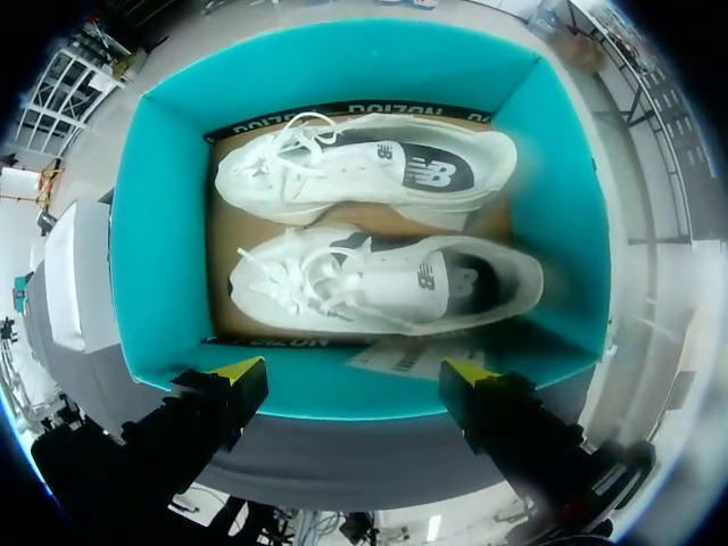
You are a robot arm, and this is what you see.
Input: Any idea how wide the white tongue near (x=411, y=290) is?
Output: roughly 1.8 in
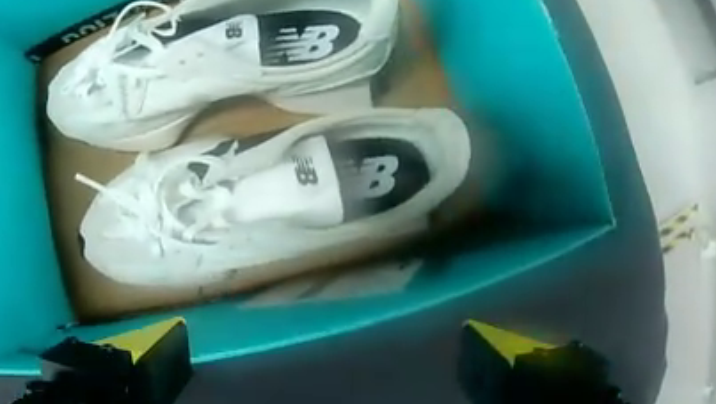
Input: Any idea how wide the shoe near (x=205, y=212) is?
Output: roughly 2.8 in
